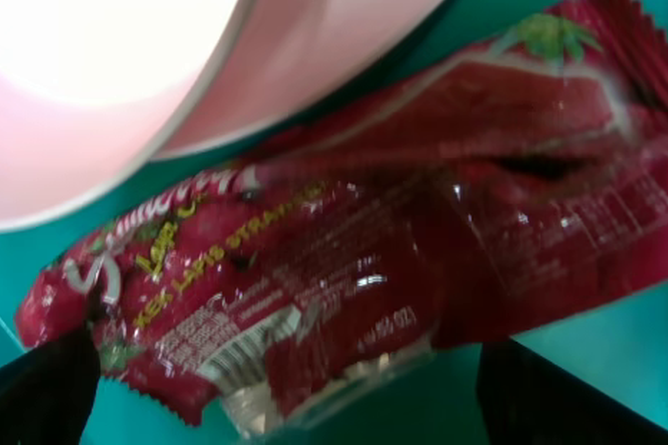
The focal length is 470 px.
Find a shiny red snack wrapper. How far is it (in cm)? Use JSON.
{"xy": [519, 187], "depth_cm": 7.7}
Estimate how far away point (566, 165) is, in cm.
7.2
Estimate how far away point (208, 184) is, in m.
0.083
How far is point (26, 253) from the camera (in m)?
0.138
